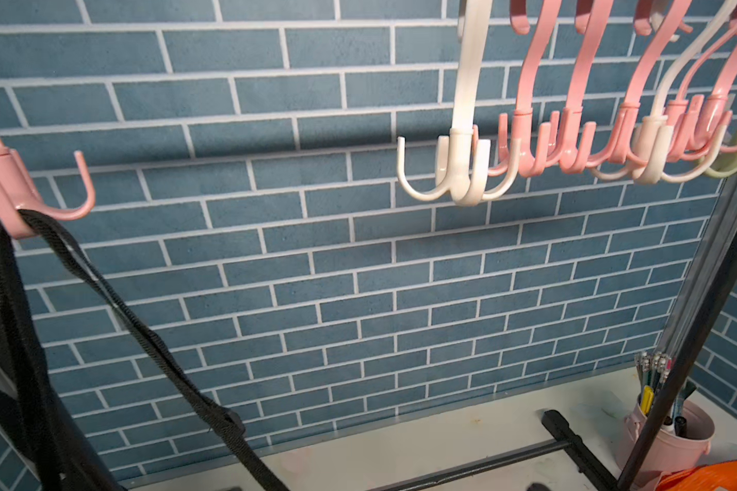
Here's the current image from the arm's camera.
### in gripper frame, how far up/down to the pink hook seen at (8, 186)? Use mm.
Up: 55 millimetres

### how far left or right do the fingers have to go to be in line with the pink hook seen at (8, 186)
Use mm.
Left: 186 millimetres

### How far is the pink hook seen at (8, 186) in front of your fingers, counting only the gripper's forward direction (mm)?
113 millimetres

